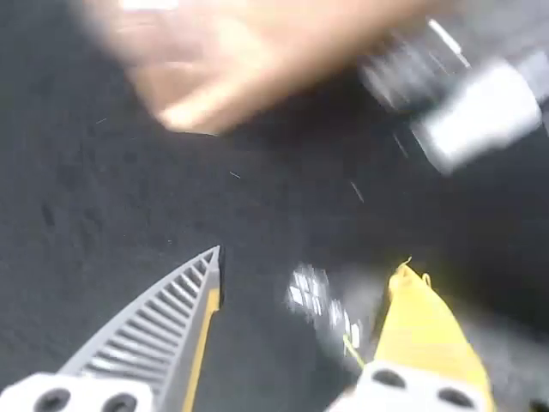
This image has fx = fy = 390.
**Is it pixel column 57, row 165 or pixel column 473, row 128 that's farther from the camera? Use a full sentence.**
As for pixel column 57, row 165 and pixel column 473, row 128, the farther away is pixel column 57, row 165.

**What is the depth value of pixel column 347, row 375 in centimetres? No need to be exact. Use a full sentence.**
The distance from the camera to pixel column 347, row 375 comes out to 20 centimetres.

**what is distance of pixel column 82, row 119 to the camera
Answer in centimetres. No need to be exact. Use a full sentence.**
Along the camera's viewing axis, pixel column 82, row 119 is 21 centimetres out.

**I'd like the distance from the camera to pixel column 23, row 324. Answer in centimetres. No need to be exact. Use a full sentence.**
Pixel column 23, row 324 sits 23 centimetres from the camera.

